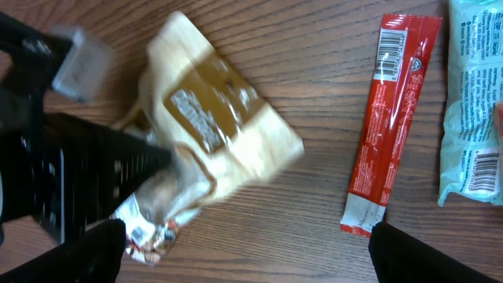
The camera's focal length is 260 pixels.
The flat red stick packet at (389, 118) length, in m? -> 0.154 m.
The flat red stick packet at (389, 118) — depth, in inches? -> Depth: 6.7 in.
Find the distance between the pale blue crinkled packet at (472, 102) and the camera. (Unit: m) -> It's 0.140 m away.
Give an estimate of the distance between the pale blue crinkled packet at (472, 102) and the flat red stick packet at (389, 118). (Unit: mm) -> 43 mm
